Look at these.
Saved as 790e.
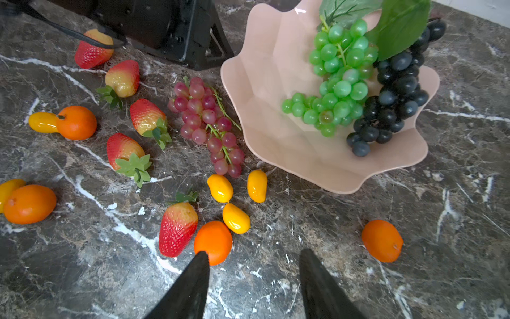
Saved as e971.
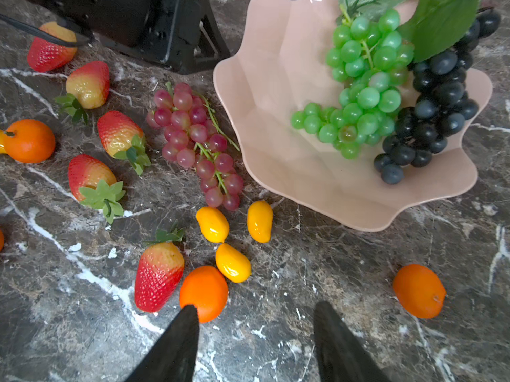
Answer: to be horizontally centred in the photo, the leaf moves left.
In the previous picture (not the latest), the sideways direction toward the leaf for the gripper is right.
